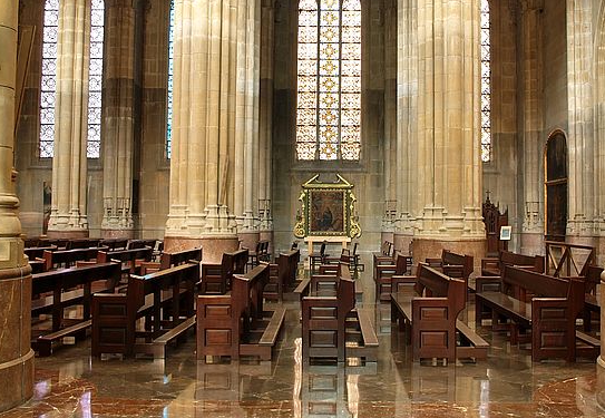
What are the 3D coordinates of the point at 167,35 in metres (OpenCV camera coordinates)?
(-6.23, -8.10, 31.55)

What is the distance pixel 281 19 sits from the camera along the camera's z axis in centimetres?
3102

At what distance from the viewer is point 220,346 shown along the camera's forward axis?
748 centimetres

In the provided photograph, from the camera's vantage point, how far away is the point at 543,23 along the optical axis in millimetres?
27838

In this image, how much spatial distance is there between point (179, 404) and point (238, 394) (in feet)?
1.78

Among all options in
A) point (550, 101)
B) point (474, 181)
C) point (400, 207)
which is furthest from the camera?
point (550, 101)

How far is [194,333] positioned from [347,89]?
913 inches

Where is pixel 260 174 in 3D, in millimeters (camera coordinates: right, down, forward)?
(-1723, -1442, 27972)

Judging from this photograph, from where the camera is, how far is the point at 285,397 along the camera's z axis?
5849mm

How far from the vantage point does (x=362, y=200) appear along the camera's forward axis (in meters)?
30.4

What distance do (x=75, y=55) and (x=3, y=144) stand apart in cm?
1838

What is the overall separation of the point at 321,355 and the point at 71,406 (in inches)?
107

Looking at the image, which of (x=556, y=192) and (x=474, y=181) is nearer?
(x=474, y=181)

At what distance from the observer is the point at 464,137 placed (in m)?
15.1

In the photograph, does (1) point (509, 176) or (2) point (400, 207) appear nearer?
(2) point (400, 207)

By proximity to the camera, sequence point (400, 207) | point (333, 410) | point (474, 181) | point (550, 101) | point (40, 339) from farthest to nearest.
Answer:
1. point (550, 101)
2. point (400, 207)
3. point (474, 181)
4. point (40, 339)
5. point (333, 410)

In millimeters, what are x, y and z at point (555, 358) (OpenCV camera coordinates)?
(2807, 1659, 7294)

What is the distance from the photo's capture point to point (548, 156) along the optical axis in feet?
89.5

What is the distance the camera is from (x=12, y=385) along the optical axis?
18.4ft

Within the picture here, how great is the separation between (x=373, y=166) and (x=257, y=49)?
8.66m

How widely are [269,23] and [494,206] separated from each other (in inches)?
496

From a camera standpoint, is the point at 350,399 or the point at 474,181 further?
the point at 474,181

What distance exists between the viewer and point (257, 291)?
982 centimetres
